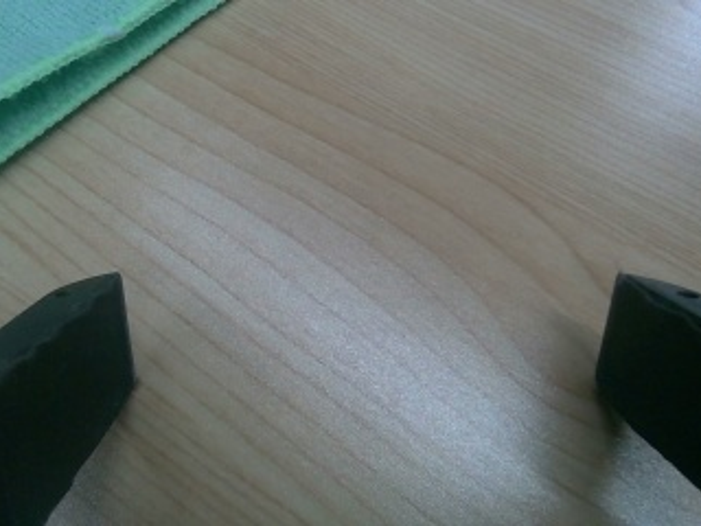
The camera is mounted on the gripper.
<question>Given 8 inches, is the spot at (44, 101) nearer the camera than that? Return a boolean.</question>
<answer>true</answer>
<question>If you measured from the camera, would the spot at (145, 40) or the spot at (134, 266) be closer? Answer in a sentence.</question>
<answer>The spot at (145, 40) and the spot at (134, 266) differ in depth, and the closer of them is the spot at (134, 266).</answer>
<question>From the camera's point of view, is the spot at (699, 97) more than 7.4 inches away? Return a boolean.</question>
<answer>false</answer>
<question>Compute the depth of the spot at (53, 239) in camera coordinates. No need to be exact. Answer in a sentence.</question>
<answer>In camera coordinates, the spot at (53, 239) has a depth of 4 inches.</answer>
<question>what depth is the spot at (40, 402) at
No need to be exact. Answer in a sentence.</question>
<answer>The image puts the spot at (40, 402) at a depth of 2 inches.</answer>
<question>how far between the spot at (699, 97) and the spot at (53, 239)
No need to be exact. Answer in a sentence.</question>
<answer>As the crow flies, the spot at (699, 97) to the spot at (53, 239) is 7 inches.</answer>
